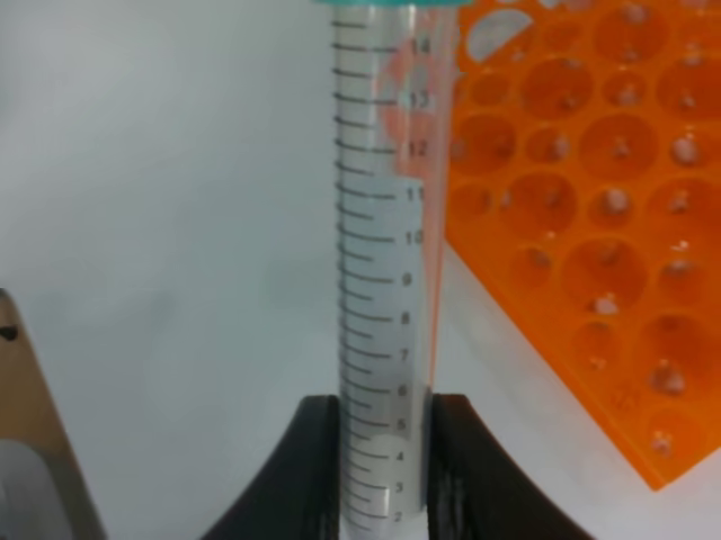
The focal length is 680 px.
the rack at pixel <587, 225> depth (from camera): 26.2 cm
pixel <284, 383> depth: 32.7 cm
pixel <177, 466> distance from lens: 33.1 cm
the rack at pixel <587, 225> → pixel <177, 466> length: 21.8 cm
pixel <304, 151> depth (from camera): 36.5 cm
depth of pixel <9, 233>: 41.1 cm
